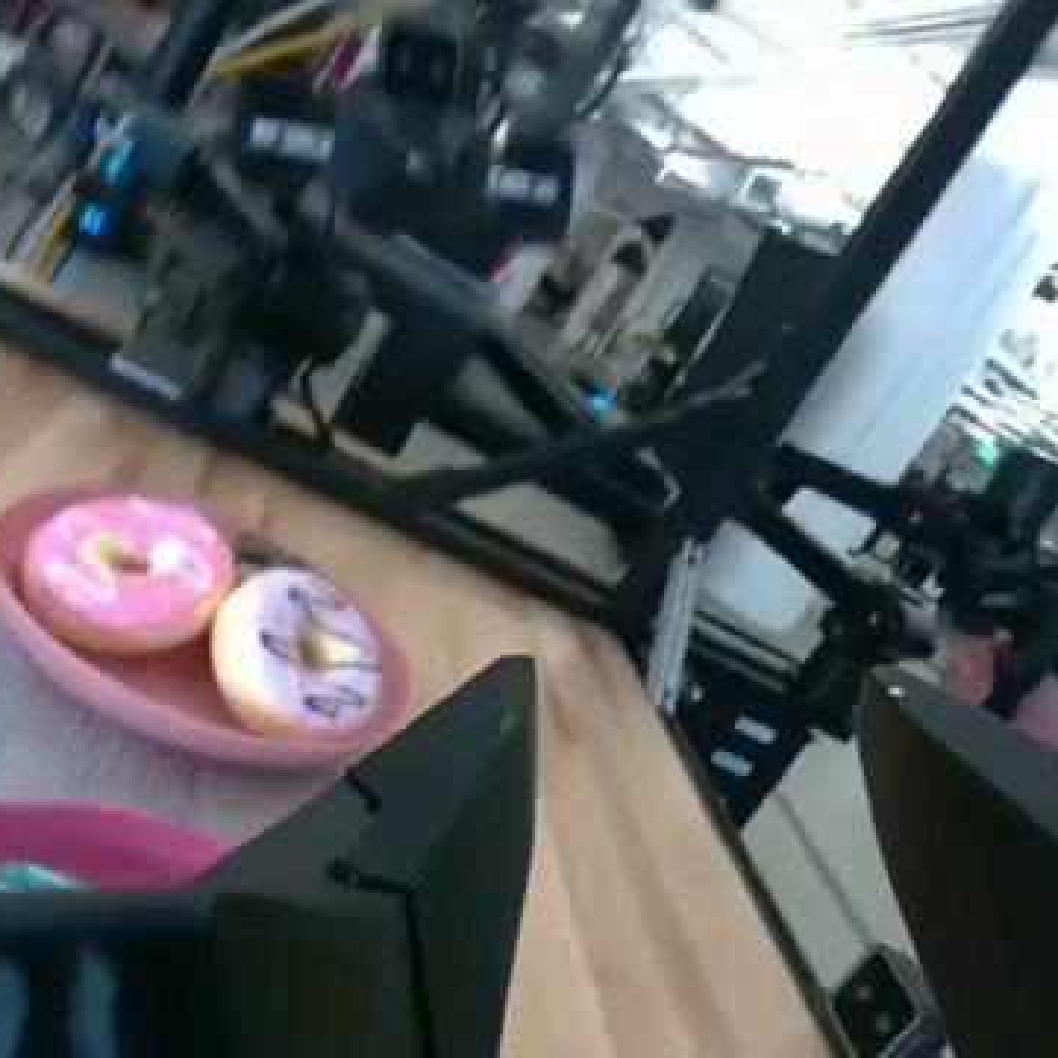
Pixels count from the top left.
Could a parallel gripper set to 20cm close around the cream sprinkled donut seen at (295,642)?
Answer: Yep
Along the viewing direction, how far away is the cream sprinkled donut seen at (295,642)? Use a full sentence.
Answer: The cream sprinkled donut seen at (295,642) lies at roughly 39.7cm from the camera.
